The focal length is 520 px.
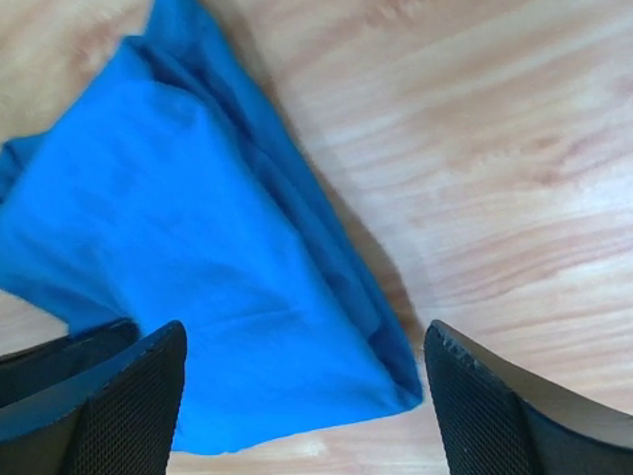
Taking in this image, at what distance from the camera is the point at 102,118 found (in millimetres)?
223

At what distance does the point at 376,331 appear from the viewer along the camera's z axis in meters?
0.243

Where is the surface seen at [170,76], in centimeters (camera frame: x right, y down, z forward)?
(-6.1, -6.7, 21.6)

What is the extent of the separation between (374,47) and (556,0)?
68 mm

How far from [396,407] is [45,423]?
197 millimetres

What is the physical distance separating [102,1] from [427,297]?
21.3cm

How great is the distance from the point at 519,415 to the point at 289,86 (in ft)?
0.606

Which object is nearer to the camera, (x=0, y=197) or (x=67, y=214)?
(x=67, y=214)

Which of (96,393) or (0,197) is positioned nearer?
(96,393)

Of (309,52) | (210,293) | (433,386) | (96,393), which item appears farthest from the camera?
(210,293)

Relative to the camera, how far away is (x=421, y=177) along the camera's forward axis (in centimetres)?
22.7

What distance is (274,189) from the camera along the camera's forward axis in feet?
0.757

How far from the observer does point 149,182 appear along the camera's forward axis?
0.239m

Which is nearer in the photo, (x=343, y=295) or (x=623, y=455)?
(x=623, y=455)

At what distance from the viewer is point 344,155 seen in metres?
0.237

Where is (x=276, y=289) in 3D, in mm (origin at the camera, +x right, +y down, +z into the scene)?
(-18, 24, 236)

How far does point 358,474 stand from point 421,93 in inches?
8.98

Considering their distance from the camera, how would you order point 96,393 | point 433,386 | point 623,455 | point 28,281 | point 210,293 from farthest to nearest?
1. point 28,281
2. point 210,293
3. point 433,386
4. point 96,393
5. point 623,455

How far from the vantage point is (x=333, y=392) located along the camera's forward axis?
0.241m

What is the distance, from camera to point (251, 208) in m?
0.227

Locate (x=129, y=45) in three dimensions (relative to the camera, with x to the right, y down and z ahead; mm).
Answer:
(-75, -77, 208)

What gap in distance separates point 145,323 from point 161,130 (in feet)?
0.348

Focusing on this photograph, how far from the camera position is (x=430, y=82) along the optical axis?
21.1 cm
